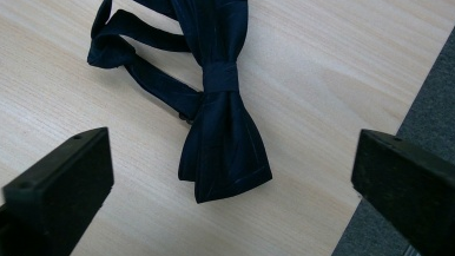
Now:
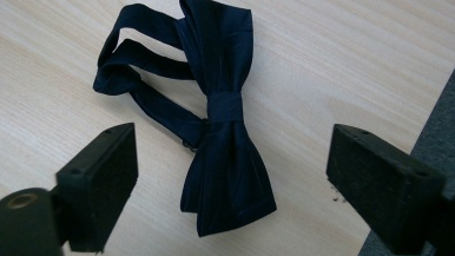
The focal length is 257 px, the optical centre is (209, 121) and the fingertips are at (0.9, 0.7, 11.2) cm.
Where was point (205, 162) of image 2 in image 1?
[201, 133]
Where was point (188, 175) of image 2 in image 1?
[184, 147]
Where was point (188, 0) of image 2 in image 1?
out of view
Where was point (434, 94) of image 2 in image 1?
[427, 64]
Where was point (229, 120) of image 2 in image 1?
[225, 90]
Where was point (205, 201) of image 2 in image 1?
[202, 170]
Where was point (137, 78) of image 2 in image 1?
[131, 51]
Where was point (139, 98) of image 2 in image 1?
[134, 71]
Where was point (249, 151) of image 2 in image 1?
[245, 122]
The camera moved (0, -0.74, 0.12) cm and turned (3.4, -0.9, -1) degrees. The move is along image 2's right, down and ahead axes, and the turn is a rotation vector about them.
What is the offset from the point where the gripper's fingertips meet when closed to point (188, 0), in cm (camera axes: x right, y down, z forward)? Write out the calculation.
Match in image 1: out of view, so can't triangulate
Estimated depth ≈ 12.3 cm
Right of the camera = (x − centre x) × depth ÷ focal length = (188 − 209) × 12.3 ÷ 257 = -1.0 cm
Down from the camera = (y − centre y) × depth ÷ focal length = (0 − 121) × 12.3 ÷ 257 = -5.8 cm
Offset = (right, down, depth) − fingertips = (-1.0, -5.8, 12.3) − (0.9, 0.7, 11.2) = (-1.9, -6.5, 1.1) cm
Between the fingers? no
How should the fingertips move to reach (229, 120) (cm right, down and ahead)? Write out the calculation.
Match in image 1: (225, 90)
Lens distortion: small
Corrected for the turn = (225, 90) rotated by (-3.4, 0.9, 1) degrees = (229, 106)
Shift in y = 106 − 120 = -14 px
Pixels from centre = 106 − 121 = -15 px
Depth = (focal length × move down − pixels from centre × move ahead) ÷ shift = (257 × (-0.74) − (-15) × 0.12) ÷ (-14) = (-190.18 − (-1.8)) ÷ (-14) = -188.38 ÷ (-14) = 13.5 cm
Right of the camera = (x − centre x) × depth ÷ focal length = (229 − 209) × 13.5 ÷ 257 = 1.1 cm
Down from the camera = (y − centre y) × depth ÷ focal length = (120 − 121) × 13.5 ÷ 257 = -0.1 cm
Offset = (right, down, depth) − fingertips = (1.1, -0.1, 13.5) − (0.9, 0.7, 11.2) = (0.2, -0.8, 2.3) cm
Between the fingers? no
